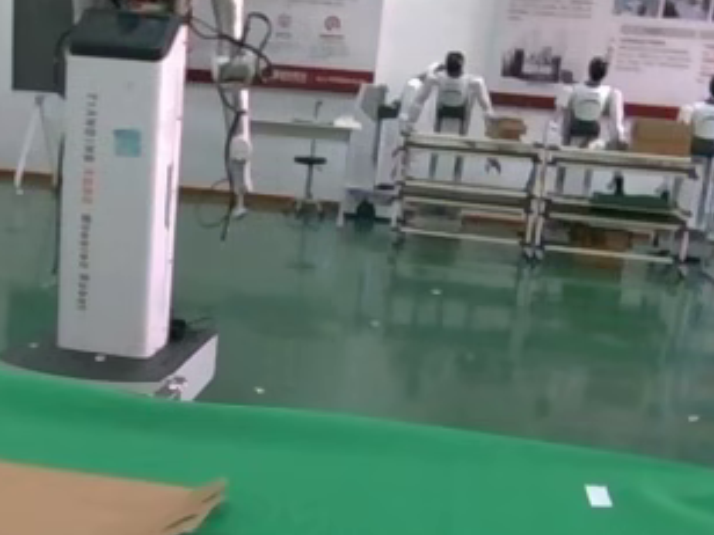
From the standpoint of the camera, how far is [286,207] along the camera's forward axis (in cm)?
684.2

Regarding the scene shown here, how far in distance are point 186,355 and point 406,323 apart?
1789mm

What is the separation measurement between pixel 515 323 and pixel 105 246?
8.292 feet

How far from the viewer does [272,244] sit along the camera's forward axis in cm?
577.4

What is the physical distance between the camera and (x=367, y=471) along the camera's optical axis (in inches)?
27.93

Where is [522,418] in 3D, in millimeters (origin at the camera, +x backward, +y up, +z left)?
(-3297, -543, -588)

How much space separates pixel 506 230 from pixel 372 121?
1208mm

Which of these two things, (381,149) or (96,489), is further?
(381,149)

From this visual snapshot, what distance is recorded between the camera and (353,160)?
21.735ft

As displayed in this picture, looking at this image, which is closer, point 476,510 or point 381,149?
point 476,510

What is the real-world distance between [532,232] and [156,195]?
3.96 m

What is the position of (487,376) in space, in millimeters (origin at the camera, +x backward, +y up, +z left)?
(-3709, -443, -520)

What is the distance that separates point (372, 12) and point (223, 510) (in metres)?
6.32

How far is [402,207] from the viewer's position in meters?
6.34

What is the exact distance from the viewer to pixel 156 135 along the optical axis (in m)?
2.51

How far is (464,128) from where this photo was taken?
6.38 metres

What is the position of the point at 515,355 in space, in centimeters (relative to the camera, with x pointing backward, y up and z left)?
(-404.3, -39.0, -68.5)

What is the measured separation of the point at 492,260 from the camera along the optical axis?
5926 mm

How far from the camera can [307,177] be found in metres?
6.77

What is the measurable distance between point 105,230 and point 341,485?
2013 mm
